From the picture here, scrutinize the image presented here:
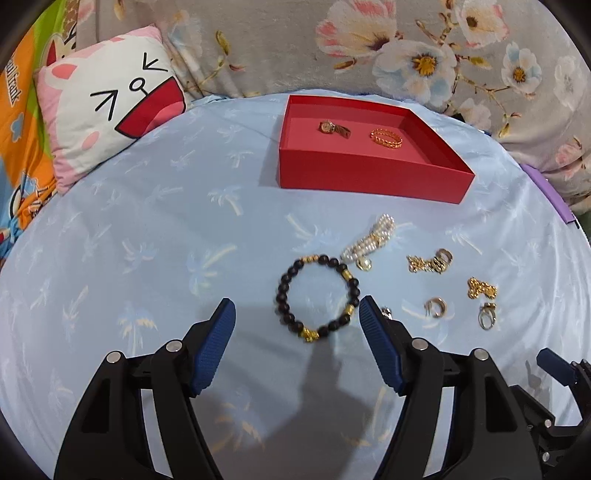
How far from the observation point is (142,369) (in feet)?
0.201

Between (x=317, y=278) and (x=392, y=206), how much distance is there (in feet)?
0.413

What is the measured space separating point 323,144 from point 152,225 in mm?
257

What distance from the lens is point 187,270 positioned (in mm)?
169

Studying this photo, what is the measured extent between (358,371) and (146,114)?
1.736 feet

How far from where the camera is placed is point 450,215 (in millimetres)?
228

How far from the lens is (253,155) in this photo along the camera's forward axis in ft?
0.967

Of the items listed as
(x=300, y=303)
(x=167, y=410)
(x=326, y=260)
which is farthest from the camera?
(x=326, y=260)

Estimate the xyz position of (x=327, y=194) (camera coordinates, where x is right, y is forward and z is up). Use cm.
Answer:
(3.4, 23.9, 4.8)

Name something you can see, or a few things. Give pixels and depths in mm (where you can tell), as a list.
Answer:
- red tray [369,181]: 230 mm
- gold bangle [386,137]
- cat-face cushion [111,111]
- small gold watch [334,127]: 348 mm
- pearl strand [369,242]
- black bead bracelet [317,297]

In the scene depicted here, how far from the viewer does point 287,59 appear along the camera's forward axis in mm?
404

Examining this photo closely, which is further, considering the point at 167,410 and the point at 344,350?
the point at 344,350

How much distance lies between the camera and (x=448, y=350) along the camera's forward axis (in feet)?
0.413

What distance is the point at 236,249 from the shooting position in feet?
0.608

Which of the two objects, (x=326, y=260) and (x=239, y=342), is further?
(x=326, y=260)

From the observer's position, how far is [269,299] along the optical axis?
6.17 inches

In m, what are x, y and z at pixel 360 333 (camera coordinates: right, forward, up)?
(0.044, 0.141, -0.064)

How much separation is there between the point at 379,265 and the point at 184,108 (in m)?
0.511
